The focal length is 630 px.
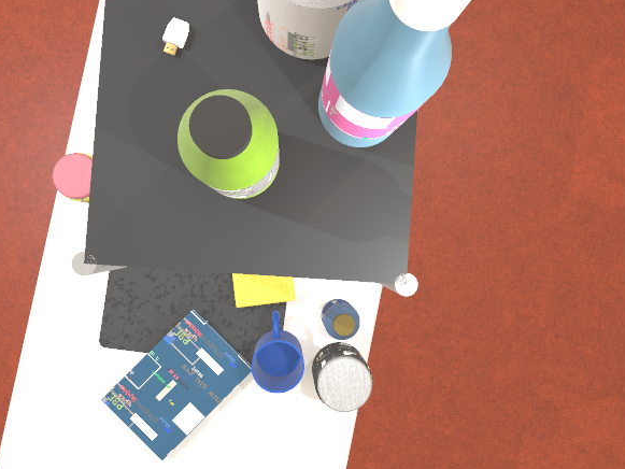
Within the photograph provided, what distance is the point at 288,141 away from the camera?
1.478ft

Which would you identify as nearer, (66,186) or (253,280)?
(66,186)

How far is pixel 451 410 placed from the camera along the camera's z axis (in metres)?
1.975

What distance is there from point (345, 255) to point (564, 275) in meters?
1.725

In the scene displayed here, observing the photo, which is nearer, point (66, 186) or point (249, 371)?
point (66, 186)

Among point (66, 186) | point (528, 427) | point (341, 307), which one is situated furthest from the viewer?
point (528, 427)

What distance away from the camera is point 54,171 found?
2.786ft

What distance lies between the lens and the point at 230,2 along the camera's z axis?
0.449 metres

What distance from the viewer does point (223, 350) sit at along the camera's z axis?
0.979 meters

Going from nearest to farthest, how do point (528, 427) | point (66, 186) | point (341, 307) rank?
point (66, 186) → point (341, 307) → point (528, 427)

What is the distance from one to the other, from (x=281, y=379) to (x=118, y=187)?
0.598m

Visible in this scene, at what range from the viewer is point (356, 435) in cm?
196.2

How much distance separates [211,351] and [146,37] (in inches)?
24.47

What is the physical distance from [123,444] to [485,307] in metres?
1.295

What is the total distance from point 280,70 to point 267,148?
0.422 feet

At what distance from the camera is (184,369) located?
97.7 centimetres

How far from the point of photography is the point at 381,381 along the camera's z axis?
1.965 metres

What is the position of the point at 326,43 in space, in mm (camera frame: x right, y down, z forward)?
(9, -125, 412)

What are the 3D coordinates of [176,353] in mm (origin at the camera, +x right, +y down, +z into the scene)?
(-207, 181, 976)

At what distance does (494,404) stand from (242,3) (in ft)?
5.879

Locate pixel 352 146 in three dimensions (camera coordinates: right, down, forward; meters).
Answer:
(0.029, -0.063, 0.453)

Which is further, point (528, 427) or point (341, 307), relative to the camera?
point (528, 427)

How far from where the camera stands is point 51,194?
1.921m
